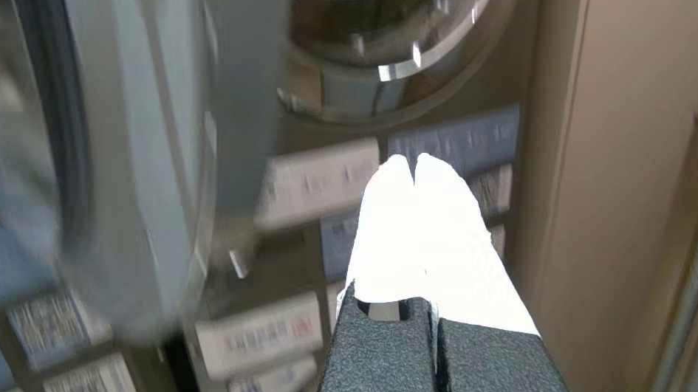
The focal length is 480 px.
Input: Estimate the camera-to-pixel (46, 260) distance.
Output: The camera is separated from pixel (46, 260) by 59.2 centimeters.
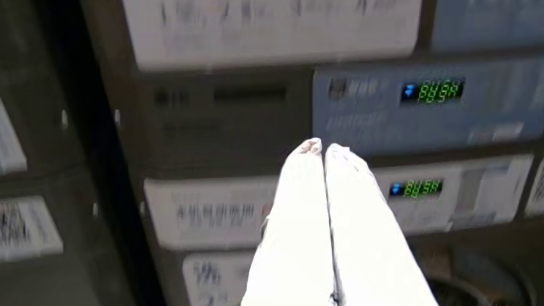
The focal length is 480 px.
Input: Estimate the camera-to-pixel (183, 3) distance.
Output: The camera is separated from pixel (183, 3) by 46.0 centimeters.
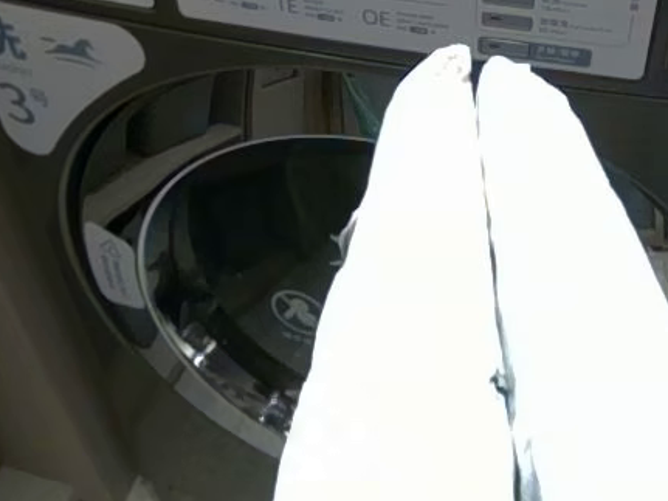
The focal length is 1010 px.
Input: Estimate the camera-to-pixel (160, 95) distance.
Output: The camera is separated from pixel (160, 95) by 69.4 centimeters.
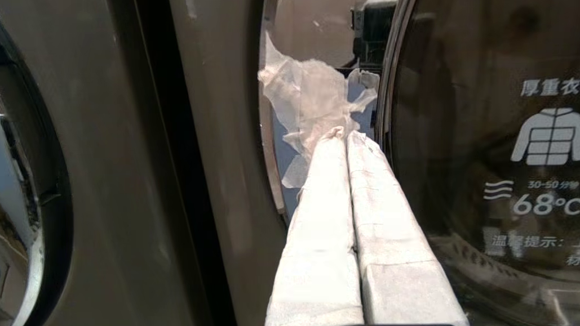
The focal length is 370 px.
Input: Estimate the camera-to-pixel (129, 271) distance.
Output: The camera is separated from pixel (129, 271) by 33.2 centimeters.
